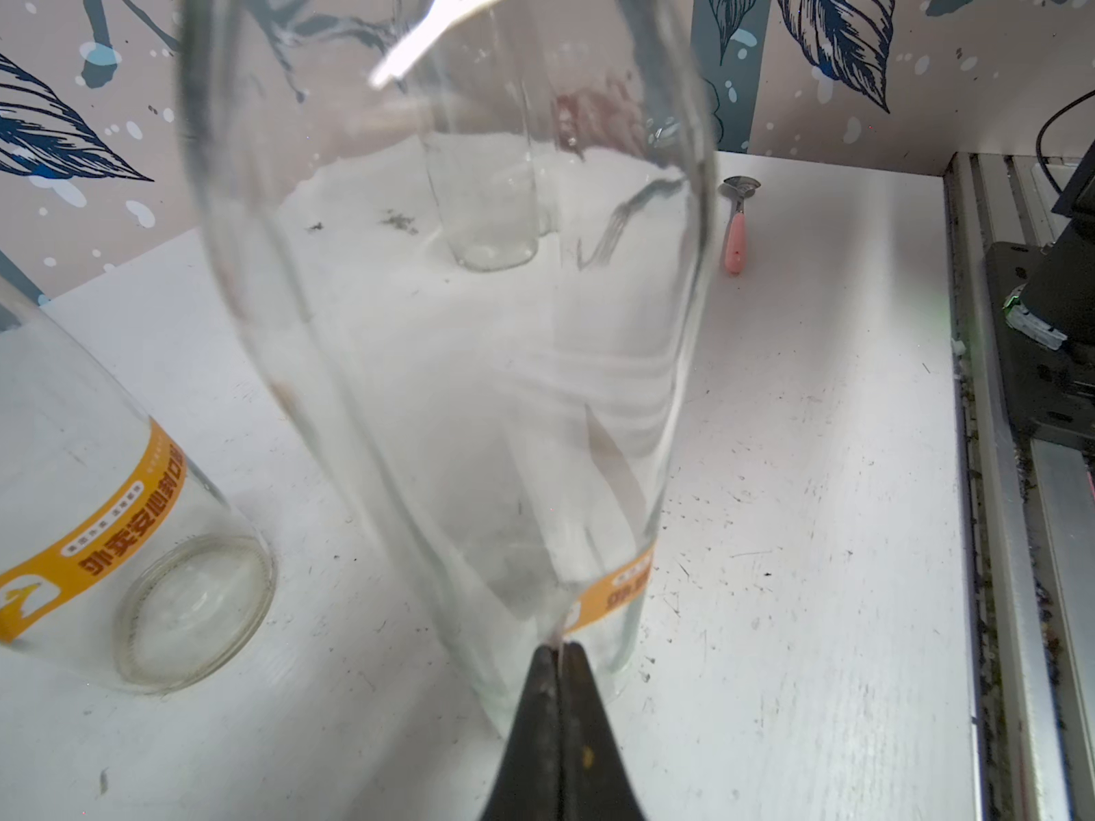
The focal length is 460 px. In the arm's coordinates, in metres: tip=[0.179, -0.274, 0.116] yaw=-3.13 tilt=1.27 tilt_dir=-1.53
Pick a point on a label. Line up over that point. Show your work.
Label: at (91, 551)
Spot straight below the gripper: (578, 774)
Gap right in the image ≈ -0.146 m
Gap up in the image ≈ 0.039 m
Image right, in the arm's axes = (cos(yaw), sin(yaw)) = (cos(-3.13), sin(-3.13)) = (-1.000, -0.012)
Image up, in the arm's axes = (-sin(yaw), cos(yaw)) = (0.012, -1.000)
Move = gap right × image right + gap up × image up = -0.146 × (-1.000, -0.012) + 0.039 × (0.012, -1.000) = (0.146, -0.037) m
Goal = tip + move = (0.179, -0.274) + (0.146, -0.037) = (0.325, -0.311) m
Distance to move = √(0.146² + (-0.037)²) = 0.151 m
Already lined up (within 0.02 m)? 0.151 ≥ 0.02, so no
